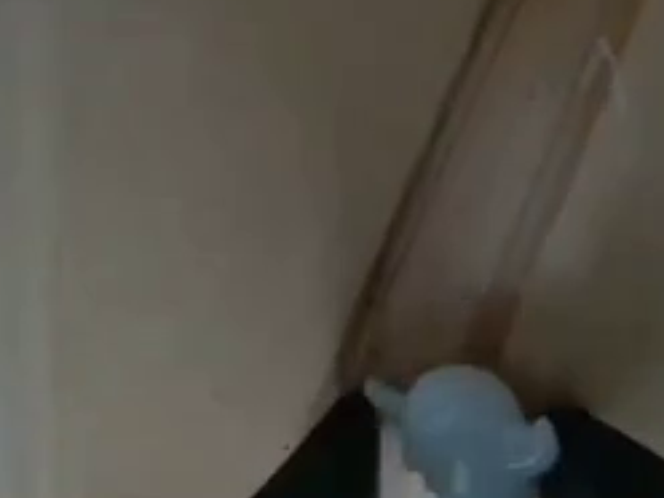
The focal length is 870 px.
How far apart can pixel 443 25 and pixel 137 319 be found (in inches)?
1.71

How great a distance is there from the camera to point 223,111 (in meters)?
0.071

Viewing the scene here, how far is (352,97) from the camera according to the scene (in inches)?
2.68

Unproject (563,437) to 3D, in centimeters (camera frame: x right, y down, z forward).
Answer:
(2.5, 2.0, 8.9)

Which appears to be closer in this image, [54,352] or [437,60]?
[437,60]

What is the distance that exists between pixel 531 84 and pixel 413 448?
39 millimetres

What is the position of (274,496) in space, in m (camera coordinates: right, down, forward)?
(-0.005, 0.022, 0.076)

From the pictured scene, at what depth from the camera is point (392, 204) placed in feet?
0.241

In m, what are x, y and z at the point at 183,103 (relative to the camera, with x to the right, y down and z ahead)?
(-0.012, -0.011, 0.071)

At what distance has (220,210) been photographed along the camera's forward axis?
0.254 feet

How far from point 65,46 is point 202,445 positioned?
48 millimetres

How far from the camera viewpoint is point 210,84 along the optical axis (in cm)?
7.0

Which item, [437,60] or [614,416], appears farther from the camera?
[614,416]

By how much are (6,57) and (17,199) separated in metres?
0.014

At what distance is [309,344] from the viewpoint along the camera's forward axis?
0.086 meters

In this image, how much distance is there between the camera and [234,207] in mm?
77

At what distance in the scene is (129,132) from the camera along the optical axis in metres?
0.074

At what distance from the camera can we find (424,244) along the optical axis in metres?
0.075

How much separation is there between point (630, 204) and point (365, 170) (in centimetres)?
2.2

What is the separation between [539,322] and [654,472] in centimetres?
1.9

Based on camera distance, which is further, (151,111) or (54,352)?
(54,352)
